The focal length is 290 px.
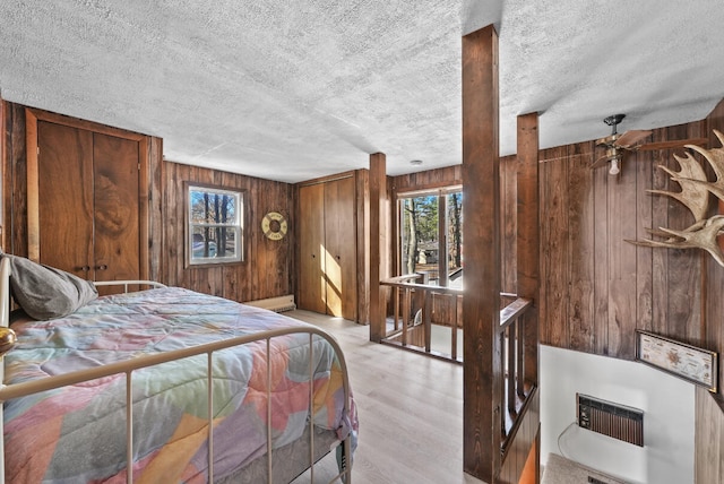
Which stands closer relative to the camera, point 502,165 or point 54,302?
point 54,302

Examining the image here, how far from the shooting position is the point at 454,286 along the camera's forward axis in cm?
440

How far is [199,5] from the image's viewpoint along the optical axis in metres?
1.39

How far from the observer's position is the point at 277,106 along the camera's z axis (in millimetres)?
2439

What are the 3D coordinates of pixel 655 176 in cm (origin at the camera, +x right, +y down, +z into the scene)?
(290, -64, 291)

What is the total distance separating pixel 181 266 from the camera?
4.16 metres

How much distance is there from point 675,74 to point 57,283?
4.01 meters

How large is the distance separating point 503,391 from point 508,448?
0.31m

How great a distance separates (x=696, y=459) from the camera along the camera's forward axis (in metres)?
2.63

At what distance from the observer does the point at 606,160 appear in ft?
9.04

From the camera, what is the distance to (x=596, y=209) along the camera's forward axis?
127 inches

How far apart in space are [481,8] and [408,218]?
3.54m

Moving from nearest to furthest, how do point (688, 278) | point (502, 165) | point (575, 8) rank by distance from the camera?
point (575, 8) → point (688, 278) → point (502, 165)

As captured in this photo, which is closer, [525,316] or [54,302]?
[54,302]

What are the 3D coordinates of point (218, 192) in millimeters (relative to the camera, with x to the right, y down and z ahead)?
(-2213, -761, 4562)

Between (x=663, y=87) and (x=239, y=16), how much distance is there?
2.86 m

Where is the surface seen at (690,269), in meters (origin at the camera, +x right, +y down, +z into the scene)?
(3.06, 0.26, 2.74)

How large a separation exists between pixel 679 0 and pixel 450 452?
2542mm

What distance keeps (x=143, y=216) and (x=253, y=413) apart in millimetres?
2849

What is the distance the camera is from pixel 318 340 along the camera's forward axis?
1.41m

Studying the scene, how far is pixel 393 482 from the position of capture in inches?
60.0

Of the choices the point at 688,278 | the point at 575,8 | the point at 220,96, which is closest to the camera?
the point at 575,8

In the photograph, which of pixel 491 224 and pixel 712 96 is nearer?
pixel 491 224
